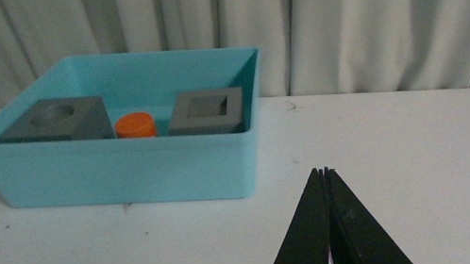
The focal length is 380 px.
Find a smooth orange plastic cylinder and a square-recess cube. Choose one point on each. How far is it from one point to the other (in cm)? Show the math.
Smooth orange plastic cylinder: pixel (133, 125), depth ~ 46.9 cm
Square-recess cube: pixel (203, 111), depth ~ 49.1 cm
Gap across the image ~ 8.5 cm
Depth gap = 49.1 - 46.9 = 2.2 cm
Distance = sqrt(gap across the image**2 + depth gap**2) = sqrt(8.5**2 + 2.2**2) = 8.8 cm
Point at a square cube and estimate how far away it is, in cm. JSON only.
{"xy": [58, 119], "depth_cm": 49.7}
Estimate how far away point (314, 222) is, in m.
0.08
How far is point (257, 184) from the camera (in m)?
0.48
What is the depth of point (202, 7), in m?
0.57
